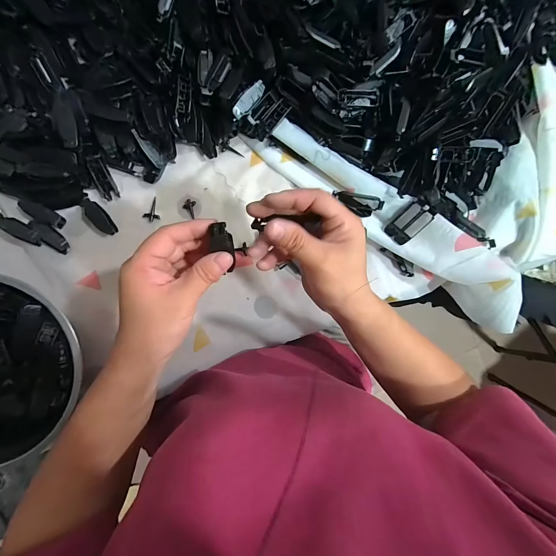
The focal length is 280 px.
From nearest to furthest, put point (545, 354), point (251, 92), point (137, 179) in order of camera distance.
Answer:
point (251, 92) < point (137, 179) < point (545, 354)

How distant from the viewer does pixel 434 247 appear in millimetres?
354

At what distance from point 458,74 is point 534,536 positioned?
0.405 meters

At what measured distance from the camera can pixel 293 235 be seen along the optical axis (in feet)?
0.675

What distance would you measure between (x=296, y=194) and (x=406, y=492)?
0.675ft

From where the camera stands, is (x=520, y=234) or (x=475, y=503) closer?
(x=475, y=503)

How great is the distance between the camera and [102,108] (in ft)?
0.987

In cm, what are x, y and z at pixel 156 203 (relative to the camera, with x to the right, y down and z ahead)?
(-15.5, -9.6, 34.8)

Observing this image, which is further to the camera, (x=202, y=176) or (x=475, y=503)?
(x=202, y=176)

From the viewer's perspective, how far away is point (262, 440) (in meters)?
0.203

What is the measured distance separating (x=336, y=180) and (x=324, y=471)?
308mm

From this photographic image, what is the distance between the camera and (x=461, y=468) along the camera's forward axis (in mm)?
184

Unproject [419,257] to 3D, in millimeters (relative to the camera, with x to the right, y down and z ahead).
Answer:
(183, -28, 363)

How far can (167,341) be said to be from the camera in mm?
208

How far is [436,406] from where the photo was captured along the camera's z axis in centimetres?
28.6

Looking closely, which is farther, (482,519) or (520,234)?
(520,234)

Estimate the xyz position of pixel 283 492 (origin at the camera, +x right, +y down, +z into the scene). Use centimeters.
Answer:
(0.3, 13.3, 17.6)

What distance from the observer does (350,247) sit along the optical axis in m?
0.216

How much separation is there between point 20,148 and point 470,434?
21.19 inches

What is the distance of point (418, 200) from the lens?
1.170 ft

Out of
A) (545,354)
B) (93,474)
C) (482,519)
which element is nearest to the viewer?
(482,519)

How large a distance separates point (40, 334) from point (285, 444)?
271 millimetres

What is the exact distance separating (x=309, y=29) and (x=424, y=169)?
0.205 m
